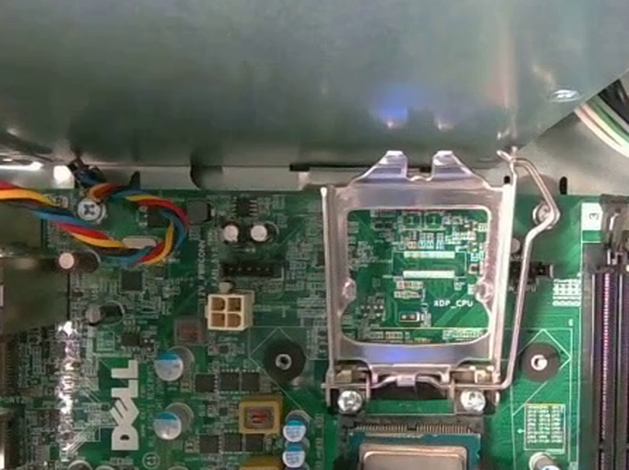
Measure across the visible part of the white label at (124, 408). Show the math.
Actual size: about 2.4 cm
Opposite edges: (124, 369), (124, 450)
Size in the image = 450 - 369 = 81 px
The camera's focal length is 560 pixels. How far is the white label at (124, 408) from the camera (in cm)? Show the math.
Depth = focal length * actual size / size in the image = 560 * 2.4 / 81 = 16.6 cm
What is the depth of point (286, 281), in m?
0.163
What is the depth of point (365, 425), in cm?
16.0
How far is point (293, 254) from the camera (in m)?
0.163
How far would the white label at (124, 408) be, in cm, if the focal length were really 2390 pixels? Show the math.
Depth = focal length * actual size / size in the image = 2390 * 2.4 / 81 = 70.8 cm
